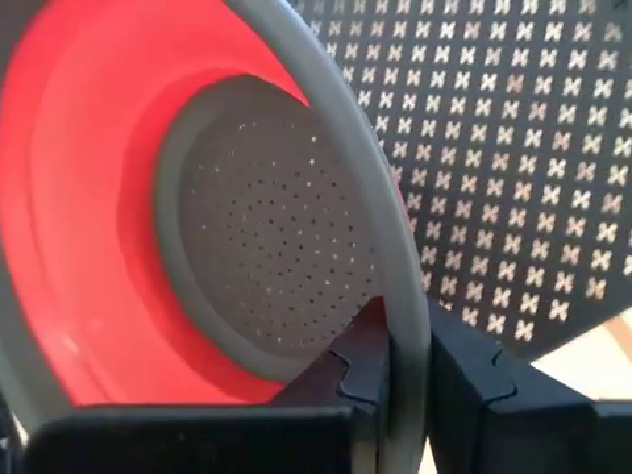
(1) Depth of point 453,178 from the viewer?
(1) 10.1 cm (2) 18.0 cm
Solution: (2)
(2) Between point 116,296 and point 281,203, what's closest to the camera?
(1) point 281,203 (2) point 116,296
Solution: (1)
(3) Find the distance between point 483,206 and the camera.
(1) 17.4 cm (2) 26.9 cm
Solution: (1)
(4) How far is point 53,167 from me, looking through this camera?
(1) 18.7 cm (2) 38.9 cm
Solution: (1)
